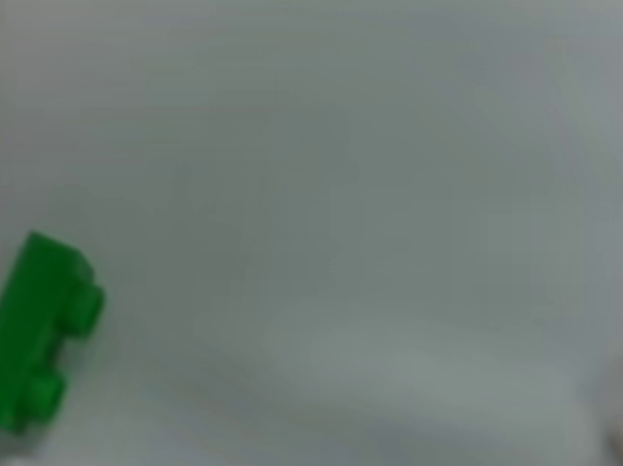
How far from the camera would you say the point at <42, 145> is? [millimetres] 225 mm from the camera.
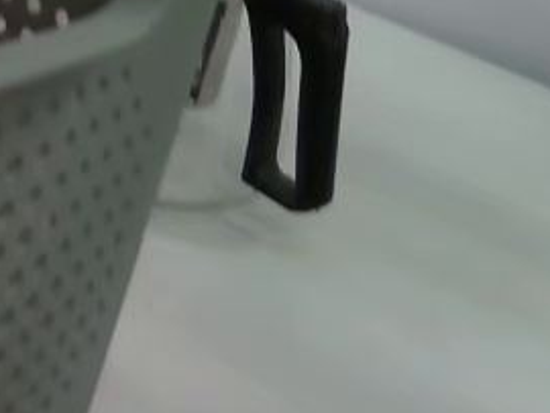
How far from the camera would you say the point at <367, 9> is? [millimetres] 926 mm from the camera.
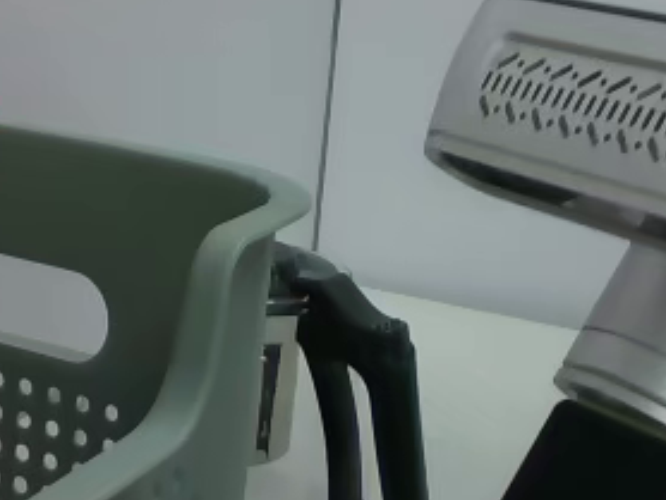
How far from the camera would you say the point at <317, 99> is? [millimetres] 959 mm from the camera.
